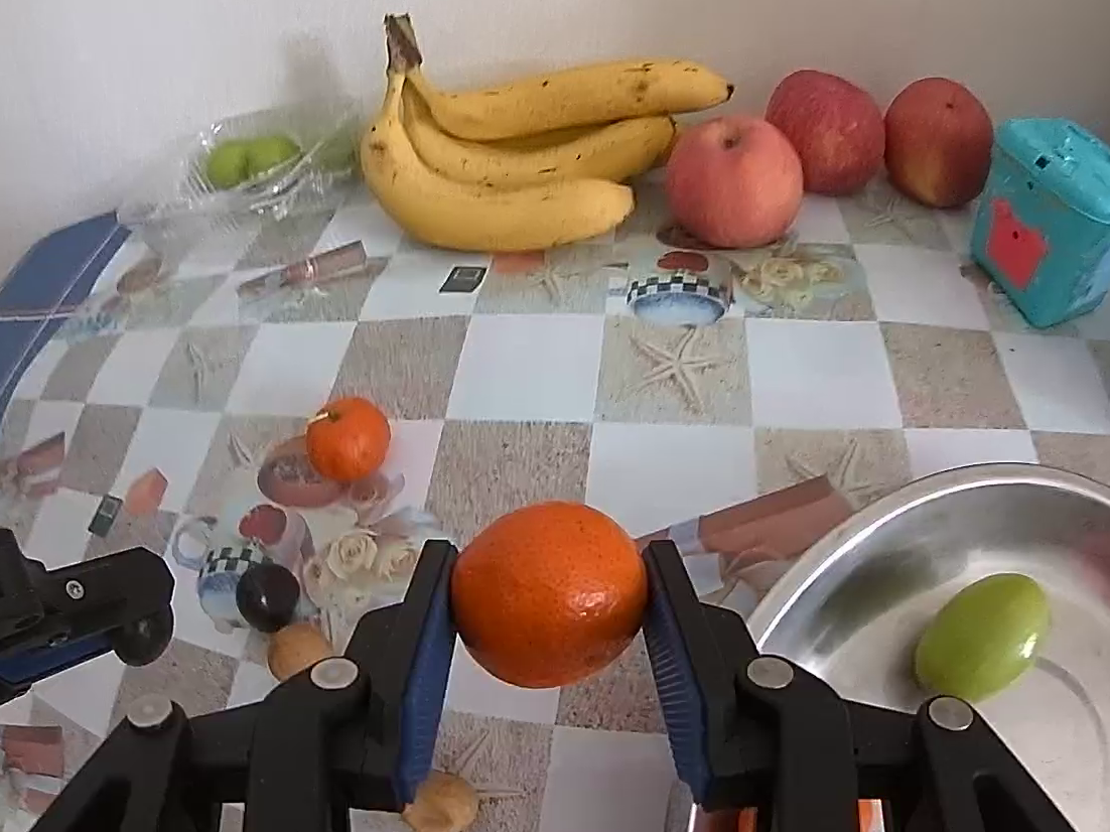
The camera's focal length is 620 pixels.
### Distance, the tabletop @ 829,373 to the round orange mandarin @ 549,594?
199 mm

### Say which is nearer to the lens: the oval green grape @ 985,637 or the tabletop @ 829,373.
The oval green grape

### Give me the width of the round orange mandarin @ 549,594, please.
33 mm

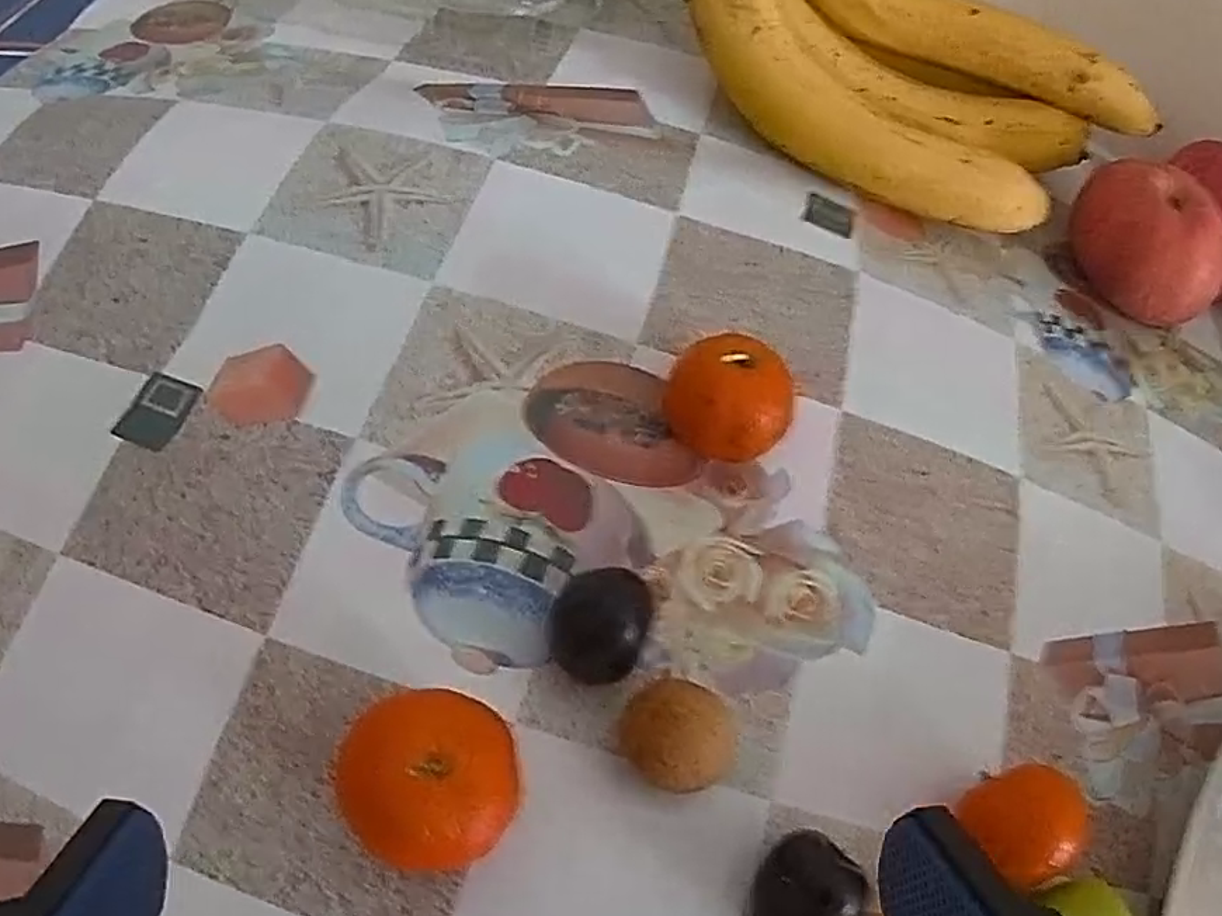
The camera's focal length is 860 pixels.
### Distance, the dark plum @ 603,623 to the small brown fruit @ 677,732?
30 mm

### Give me the width of the dark plum @ 603,623, please.
25 mm

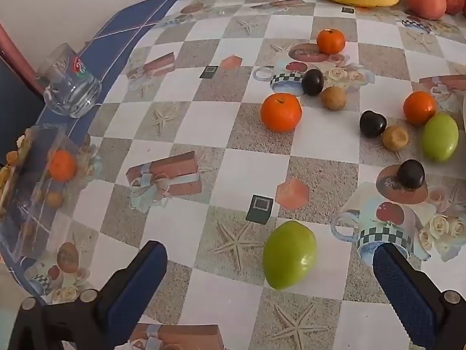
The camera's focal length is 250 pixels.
### Give me the width of the green fruit @ 290,259, please.
49 mm

